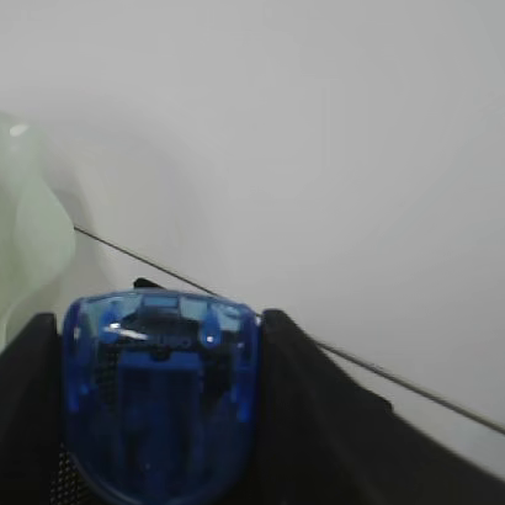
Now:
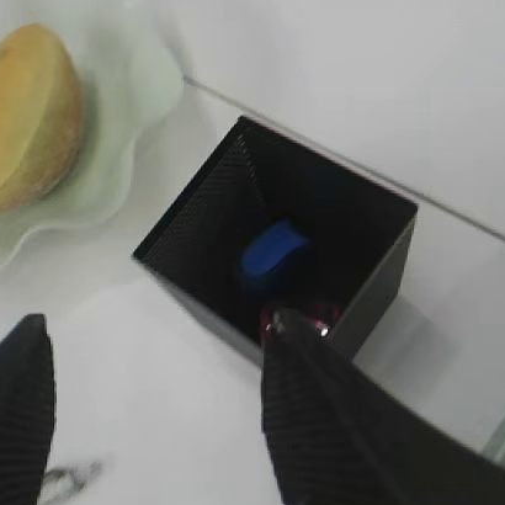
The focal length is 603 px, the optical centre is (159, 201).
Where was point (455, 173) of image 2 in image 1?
[408, 336]
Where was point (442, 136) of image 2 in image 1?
[386, 291]
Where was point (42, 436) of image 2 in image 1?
on the gripper
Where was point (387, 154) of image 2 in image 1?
[325, 316]
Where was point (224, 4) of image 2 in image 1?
[127, 148]
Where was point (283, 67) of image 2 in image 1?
[196, 215]
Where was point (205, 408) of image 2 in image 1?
out of view
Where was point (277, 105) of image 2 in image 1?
[192, 259]
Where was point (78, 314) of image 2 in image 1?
out of view
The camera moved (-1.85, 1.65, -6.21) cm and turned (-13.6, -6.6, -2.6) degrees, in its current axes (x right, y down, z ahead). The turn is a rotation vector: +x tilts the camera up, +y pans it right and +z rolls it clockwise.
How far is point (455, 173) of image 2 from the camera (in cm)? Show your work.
Match in image 1: (408, 336)
Lens distortion: small
Without the rotation = (408, 336) rotated by (13.6, 6.6, 2.6) degrees = (482, 207)
Disparity in y = 207 − 173 = 34 px
Pixels from centre = 207 − 201 = 6 px
Depth = (focal length × move down − pixels from centre × move ahead) ÷ disparity = (603 × 1.65 − 6 × (-6.21)) ÷ 34 = (994.95 − (-37.26)) ÷ 34 = 1032.21 ÷ 34 = 30.4 cm
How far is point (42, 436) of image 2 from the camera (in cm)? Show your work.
Match in image 1: it moves with the camera, so can't triangulate
Depth by eye ≈ 10.7 cm
